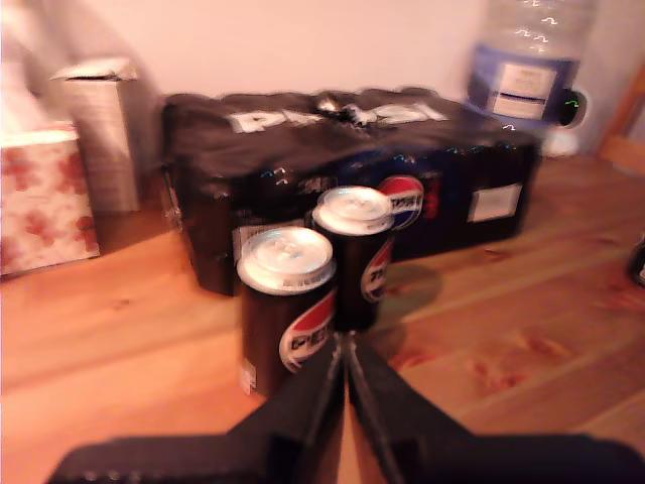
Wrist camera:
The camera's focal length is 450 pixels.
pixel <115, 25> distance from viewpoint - 52.0 cm.
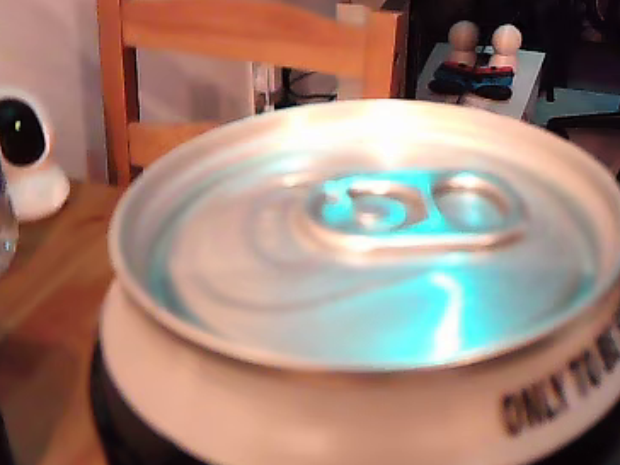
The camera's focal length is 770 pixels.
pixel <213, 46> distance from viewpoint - 82.3 cm.
